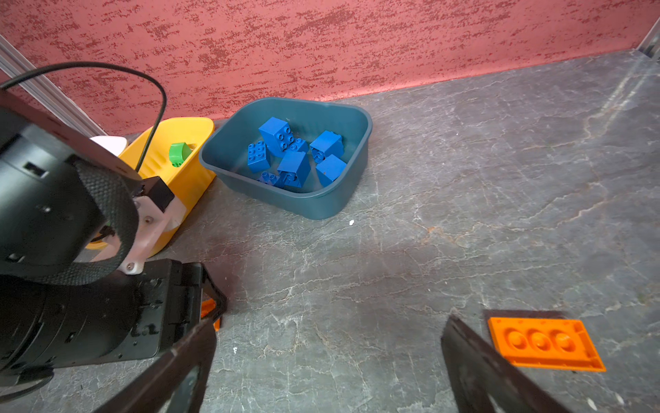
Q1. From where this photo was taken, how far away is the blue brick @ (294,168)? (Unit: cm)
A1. 33.0

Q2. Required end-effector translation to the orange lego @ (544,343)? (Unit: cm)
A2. right: 17.3; down: 8.8; forward: 5.2

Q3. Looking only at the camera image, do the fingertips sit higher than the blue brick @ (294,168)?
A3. no

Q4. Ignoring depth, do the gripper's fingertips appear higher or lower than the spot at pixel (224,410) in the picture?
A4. higher

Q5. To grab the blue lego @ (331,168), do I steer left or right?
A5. right

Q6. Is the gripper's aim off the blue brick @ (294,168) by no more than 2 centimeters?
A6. no

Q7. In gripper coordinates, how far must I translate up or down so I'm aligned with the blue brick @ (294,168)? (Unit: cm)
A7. down: 2.3

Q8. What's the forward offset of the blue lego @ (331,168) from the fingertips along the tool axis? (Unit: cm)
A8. 23.6

